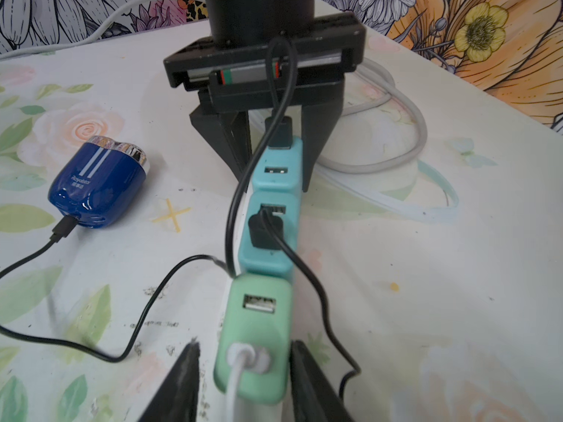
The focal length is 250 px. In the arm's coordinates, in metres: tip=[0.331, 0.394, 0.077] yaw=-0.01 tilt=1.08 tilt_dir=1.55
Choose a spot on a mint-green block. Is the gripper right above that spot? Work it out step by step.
Mint-green block: at (257, 323)
Going straight down, the gripper lands at: (246, 352)
Offset right in the image: about 0.004 m
Offset up in the image: about 0.007 m
Image right, in the arm's axes = (cos(yaw), sin(yaw)) = (cos(-0.01), sin(-0.01)) = (1.000, -0.010)
Image up, in the arm's axes = (-sin(yaw), cos(yaw)) = (0.010, 1.000)
Move = offset right * image right + offset up * image up = 0.004 * (1.000, -0.010) + 0.007 * (0.010, 1.000) = (0.004, 0.007) m
Target = tip + move = (0.331, 0.394) + (0.004, 0.007) = (0.335, 0.401) m
Distance to move = sqrt(0.004^2 + 0.007^2) = 0.008 m
Lined up (within 0.02 m)? 0.008 < 0.02, so yes
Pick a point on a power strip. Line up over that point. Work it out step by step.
Power strip: at (267, 262)
Going straight down, the gripper lands at: (246, 352)
Offset right in the image: about 0.009 m
Offset up in the image: about 0.030 m
Image right, in the arm's axes = (cos(yaw), sin(yaw)) = (cos(-0.01), sin(-0.01)) = (1.000, -0.010)
Image up, in the arm's axes = (-sin(yaw), cos(yaw)) = (0.010, 1.000)
Move = offset right * image right + offset up * image up = 0.009 * (1.000, -0.010) + 0.030 * (0.010, 1.000) = (0.009, 0.030) m
Target = tip + move = (0.331, 0.394) + (0.009, 0.030) = (0.340, 0.424) m
Distance to move = sqrt(0.009^2 + 0.030^2) = 0.031 m
Lined up already (within 0.02 m)? 0.031 >= 0.02, so no
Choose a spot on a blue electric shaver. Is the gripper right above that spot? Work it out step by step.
Blue electric shaver: at (99, 186)
Going straight down, the gripper lands at: (246, 352)
Offset right in the image: about -0.105 m
Offset up in the image: about 0.102 m
Image right, in the arm's axes = (cos(yaw), sin(yaw)) = (cos(-0.01), sin(-0.01)) = (1.000, -0.010)
Image up, in the arm's axes = (-sin(yaw), cos(yaw)) = (0.010, 1.000)
Move = offset right * image right + offset up * image up = -0.105 * (1.000, -0.010) + 0.102 * (0.010, 1.000) = (-0.104, 0.103) m
Target = tip + move = (0.331, 0.394) + (-0.104, 0.103) = (0.227, 0.497) m
Distance to move = sqrt((-0.104)^2 + 0.103^2) = 0.146 m
Lined up (within 0.02 m)? 0.146 >= 0.02, so no
